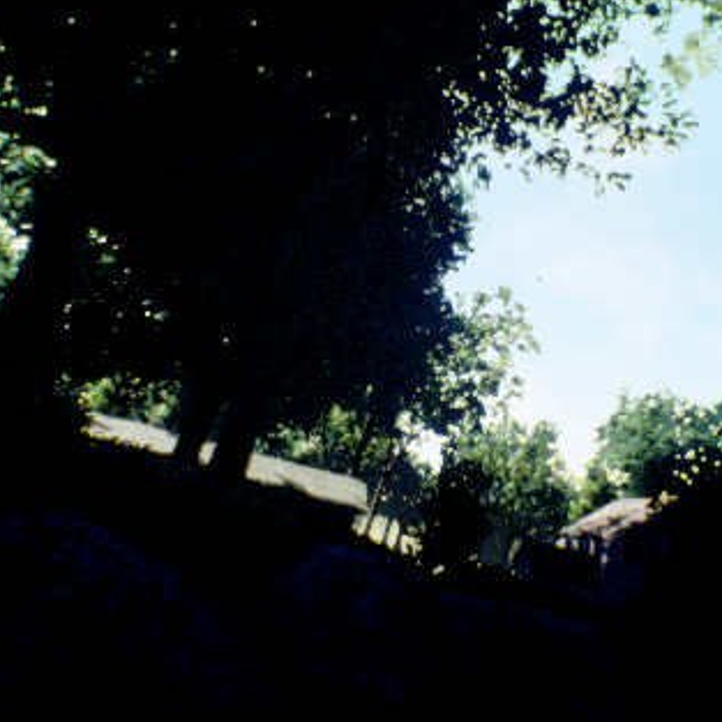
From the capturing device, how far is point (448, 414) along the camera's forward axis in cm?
6365

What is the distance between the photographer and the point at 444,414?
209 feet

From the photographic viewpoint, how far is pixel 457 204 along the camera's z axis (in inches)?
1458

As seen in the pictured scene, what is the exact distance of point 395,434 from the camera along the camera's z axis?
62060mm

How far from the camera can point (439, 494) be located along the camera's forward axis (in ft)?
126

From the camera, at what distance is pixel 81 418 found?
1786cm

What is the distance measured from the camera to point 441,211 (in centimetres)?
3601

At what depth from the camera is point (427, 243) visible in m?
37.2

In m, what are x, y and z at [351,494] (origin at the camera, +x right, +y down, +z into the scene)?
(-0.29, 8.97, 51.34)

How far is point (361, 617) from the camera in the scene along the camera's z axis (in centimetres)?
1201
